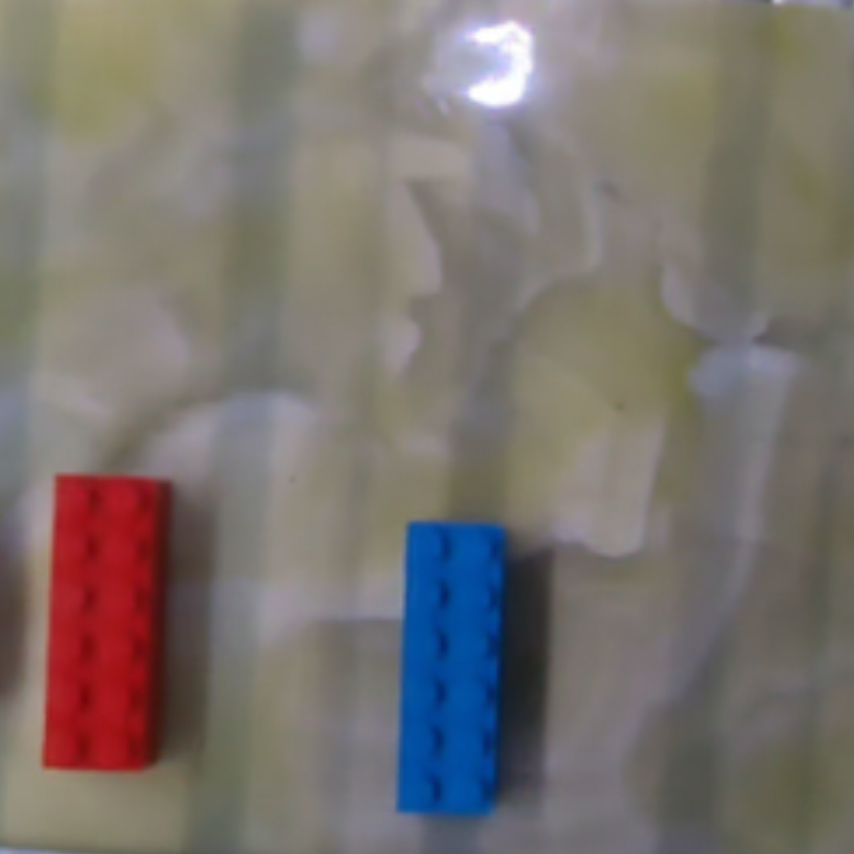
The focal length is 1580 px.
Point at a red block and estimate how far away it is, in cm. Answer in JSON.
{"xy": [110, 512], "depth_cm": 25.5}
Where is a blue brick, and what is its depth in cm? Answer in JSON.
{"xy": [453, 607], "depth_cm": 25.6}
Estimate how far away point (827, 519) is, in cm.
26.8
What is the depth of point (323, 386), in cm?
26.5
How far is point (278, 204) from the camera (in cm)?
26.5
